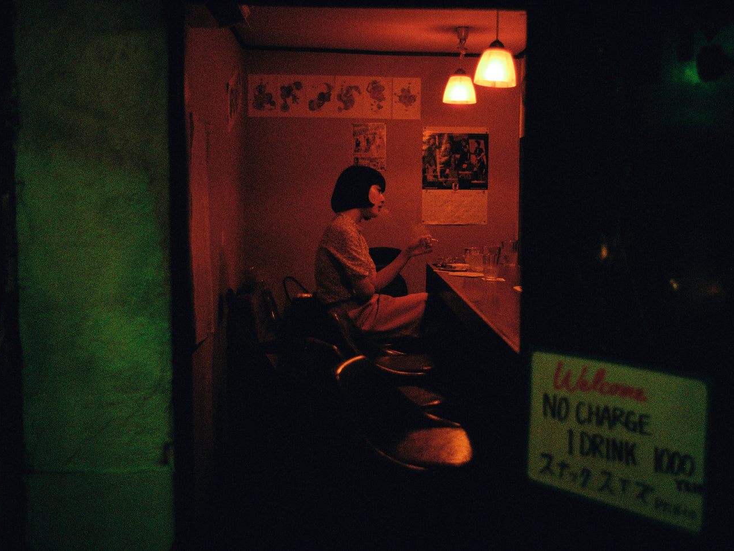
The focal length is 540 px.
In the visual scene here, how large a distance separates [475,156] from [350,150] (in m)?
1.08

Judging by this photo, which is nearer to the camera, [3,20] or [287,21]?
[3,20]

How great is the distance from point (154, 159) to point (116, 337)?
0.52 m

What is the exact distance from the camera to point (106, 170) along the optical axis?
1.52 metres

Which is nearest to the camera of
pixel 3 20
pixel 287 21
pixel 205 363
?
pixel 3 20

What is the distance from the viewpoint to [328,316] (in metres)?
2.27

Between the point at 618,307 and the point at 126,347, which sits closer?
the point at 618,307

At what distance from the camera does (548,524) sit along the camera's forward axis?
1.16 metres

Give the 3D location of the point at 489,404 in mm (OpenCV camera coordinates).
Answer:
(519, 550, 2317)

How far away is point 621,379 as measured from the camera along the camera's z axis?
104cm

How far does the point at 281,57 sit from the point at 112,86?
3166mm

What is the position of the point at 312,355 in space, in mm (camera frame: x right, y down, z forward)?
(-168, 247, 1686)

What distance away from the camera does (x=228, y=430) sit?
9.54 ft

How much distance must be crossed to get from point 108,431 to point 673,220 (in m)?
1.54

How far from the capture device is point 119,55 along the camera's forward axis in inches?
59.1

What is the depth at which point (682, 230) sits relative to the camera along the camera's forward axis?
3.36ft

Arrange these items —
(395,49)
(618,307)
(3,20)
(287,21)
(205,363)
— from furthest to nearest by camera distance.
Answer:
(395,49) → (287,21) → (205,363) → (3,20) → (618,307)

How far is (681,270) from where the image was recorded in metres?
1.03

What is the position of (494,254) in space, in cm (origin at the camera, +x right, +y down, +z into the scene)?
(92, -15, 393)

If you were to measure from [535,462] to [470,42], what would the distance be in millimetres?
3776

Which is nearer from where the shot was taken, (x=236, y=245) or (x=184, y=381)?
(x=184, y=381)

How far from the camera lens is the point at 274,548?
1.99 m

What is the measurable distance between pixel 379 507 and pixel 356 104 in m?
3.26
